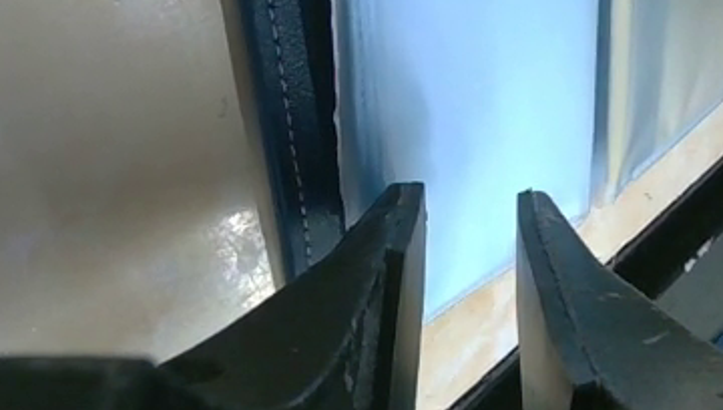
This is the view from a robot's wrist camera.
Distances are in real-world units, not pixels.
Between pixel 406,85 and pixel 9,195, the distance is 6.1 cm.
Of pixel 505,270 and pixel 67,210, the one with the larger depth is pixel 505,270.
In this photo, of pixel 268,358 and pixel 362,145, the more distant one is pixel 362,145.
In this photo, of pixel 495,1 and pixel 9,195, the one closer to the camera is pixel 9,195.
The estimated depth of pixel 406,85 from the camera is 14.2 cm.
